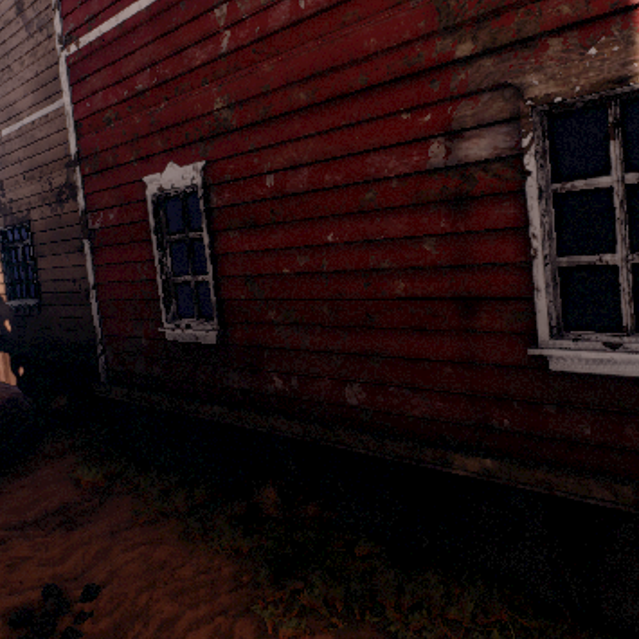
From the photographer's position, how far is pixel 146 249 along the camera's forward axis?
6.18 m

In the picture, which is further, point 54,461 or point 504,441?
point 54,461

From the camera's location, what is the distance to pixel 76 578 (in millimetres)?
4956

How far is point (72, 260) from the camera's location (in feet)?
30.7

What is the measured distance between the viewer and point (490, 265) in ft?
11.8

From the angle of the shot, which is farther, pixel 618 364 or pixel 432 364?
pixel 432 364

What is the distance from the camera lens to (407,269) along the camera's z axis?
4004 millimetres

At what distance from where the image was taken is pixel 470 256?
3654mm

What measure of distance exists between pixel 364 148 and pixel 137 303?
3.56 m

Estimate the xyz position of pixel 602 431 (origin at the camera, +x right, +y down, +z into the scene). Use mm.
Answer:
(1616, 622, 3325)

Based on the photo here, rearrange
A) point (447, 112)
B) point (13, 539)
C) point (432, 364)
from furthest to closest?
point (13, 539)
point (432, 364)
point (447, 112)

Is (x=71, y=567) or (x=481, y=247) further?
(x=71, y=567)

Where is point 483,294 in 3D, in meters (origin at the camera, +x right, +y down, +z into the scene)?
(1.05, -0.17, 3.64)

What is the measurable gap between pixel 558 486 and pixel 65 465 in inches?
246

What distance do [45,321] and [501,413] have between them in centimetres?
906

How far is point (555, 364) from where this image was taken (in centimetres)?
337

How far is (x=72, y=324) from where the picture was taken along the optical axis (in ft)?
31.9

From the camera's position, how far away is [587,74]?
2.96m

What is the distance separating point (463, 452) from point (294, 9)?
3466mm

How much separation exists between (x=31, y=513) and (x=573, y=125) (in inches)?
479

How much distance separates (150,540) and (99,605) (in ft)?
3.03

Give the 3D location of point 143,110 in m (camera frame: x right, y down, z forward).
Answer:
(-1.81, -2.17, 5.81)

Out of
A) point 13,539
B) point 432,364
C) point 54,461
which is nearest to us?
point 432,364
